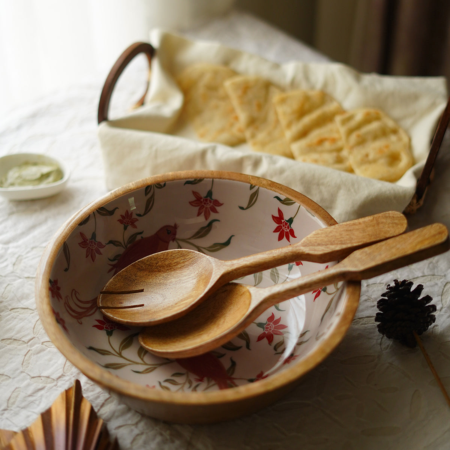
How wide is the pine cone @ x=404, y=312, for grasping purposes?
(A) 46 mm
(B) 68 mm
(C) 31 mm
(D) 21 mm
A
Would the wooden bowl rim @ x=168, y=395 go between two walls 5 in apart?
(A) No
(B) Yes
A
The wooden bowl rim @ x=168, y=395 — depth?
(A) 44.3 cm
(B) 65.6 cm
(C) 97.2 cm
A
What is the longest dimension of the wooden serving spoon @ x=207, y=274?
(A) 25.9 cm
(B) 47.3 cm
A
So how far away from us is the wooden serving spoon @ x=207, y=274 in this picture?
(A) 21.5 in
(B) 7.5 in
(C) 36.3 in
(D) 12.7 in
A
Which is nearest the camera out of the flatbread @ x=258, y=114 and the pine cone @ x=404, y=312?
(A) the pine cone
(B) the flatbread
A
